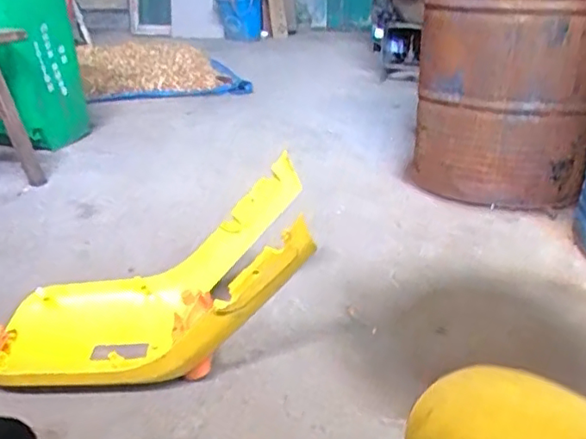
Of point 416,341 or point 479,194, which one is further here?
point 479,194

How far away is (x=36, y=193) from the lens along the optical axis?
6.564ft

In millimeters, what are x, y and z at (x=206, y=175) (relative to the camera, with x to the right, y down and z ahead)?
(-324, -166, 2208)

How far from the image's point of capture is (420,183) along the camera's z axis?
2084 millimetres

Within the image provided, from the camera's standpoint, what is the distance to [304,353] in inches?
46.03

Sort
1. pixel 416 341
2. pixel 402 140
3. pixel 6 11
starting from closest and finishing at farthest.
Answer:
1. pixel 416 341
2. pixel 6 11
3. pixel 402 140

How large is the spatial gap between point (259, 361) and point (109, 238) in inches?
41.95

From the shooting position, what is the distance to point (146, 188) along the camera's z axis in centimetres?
216.2

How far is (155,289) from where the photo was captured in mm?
1255

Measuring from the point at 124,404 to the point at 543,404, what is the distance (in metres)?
0.77

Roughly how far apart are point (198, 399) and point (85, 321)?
12.77 inches

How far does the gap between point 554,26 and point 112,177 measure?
1.51 meters

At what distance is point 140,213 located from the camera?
2.08m

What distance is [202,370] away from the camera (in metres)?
1.05

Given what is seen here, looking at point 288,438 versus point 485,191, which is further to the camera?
point 485,191

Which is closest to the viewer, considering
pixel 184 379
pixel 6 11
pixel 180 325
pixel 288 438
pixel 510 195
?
pixel 288 438

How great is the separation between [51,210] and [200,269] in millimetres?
967

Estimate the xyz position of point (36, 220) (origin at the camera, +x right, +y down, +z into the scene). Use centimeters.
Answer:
(-85.3, 0.4, 197.9)

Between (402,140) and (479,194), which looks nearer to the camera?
(479,194)

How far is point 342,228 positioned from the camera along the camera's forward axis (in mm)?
2232

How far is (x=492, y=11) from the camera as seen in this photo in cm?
161.5

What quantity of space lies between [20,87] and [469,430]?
2.14 m

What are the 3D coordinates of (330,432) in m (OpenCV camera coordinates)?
(0.063, 0.357, 0.983)
